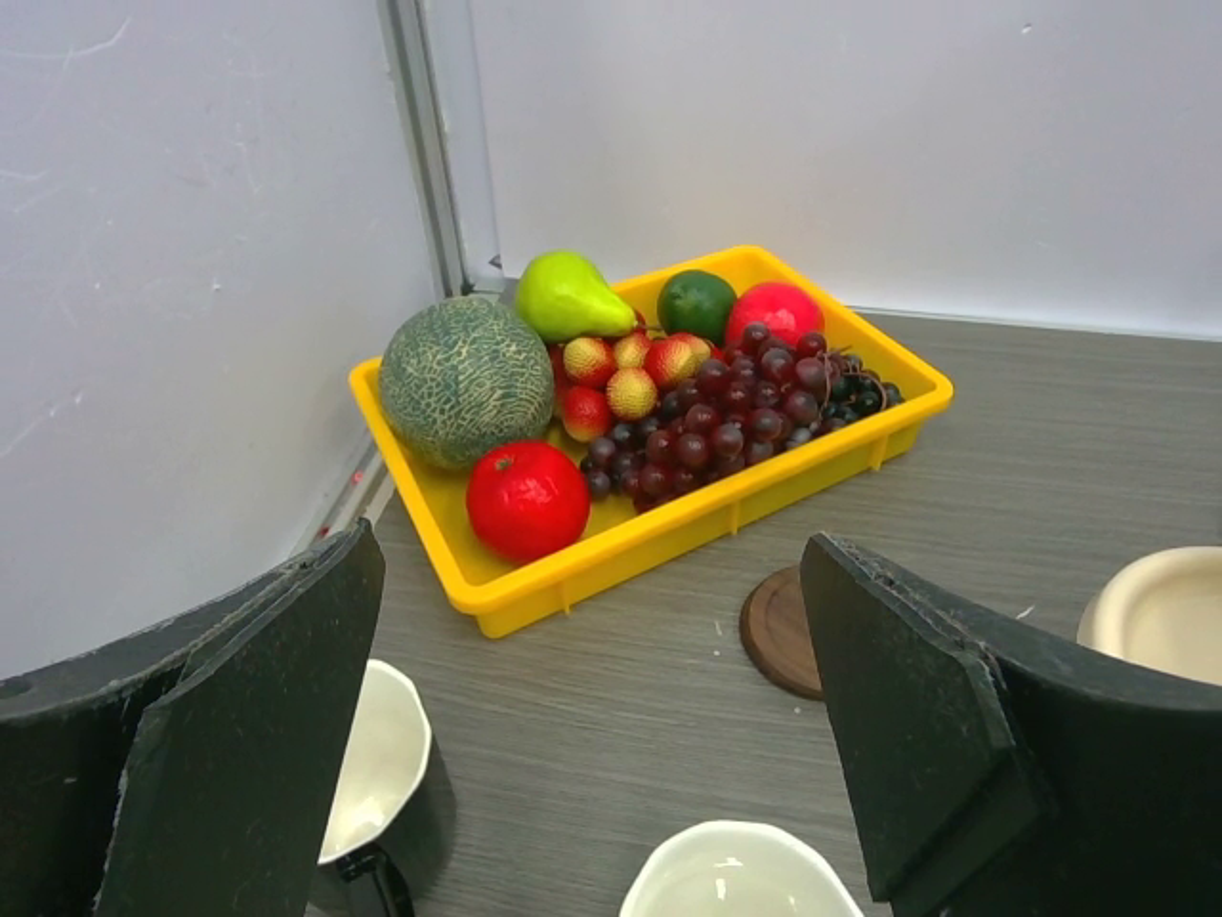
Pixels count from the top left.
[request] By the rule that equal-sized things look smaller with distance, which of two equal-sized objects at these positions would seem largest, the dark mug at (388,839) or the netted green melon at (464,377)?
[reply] the dark mug
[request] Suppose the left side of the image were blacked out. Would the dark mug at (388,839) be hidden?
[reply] yes
